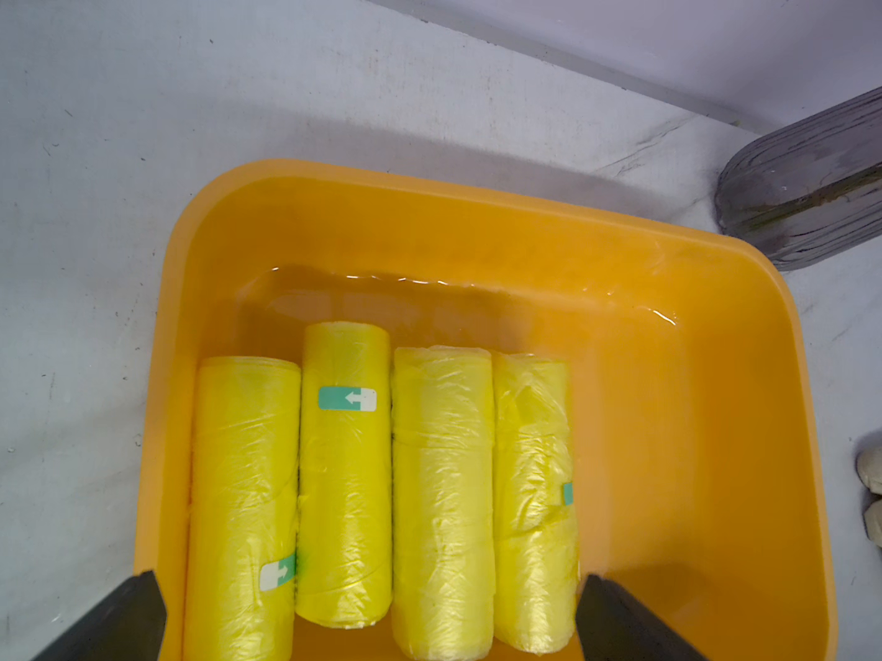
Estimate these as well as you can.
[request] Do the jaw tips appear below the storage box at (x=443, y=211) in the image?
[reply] Yes
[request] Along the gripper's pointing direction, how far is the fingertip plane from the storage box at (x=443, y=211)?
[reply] 6.1 inches
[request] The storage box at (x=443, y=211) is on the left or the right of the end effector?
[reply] Right
